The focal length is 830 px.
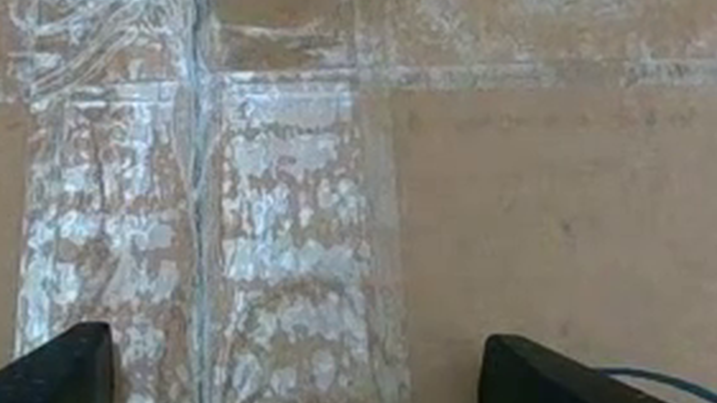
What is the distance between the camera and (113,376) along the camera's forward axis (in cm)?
10.4

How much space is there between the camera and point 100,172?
116mm

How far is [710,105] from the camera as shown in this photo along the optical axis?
5.35 inches

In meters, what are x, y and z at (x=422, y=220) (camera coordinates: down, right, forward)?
(0.003, 0.008, 0.120)

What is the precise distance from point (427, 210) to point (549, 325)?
0.02 metres

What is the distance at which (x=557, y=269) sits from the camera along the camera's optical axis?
12.0cm

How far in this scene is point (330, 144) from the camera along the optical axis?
4.85 inches

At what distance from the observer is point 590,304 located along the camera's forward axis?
0.389 ft

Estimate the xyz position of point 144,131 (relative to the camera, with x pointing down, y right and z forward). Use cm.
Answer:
(-1.0, -3.2, 12.0)

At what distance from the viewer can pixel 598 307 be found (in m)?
0.12

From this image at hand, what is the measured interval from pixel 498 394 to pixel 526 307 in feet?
0.06

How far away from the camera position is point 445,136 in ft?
0.41

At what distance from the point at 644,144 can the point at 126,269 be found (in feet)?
0.26

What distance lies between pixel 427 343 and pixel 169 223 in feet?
0.13

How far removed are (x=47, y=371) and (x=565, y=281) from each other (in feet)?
0.23

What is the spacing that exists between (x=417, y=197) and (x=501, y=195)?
0.01 meters

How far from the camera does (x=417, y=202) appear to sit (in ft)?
0.40

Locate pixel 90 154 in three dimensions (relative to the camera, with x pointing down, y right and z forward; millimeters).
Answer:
(-7, -39, 117)
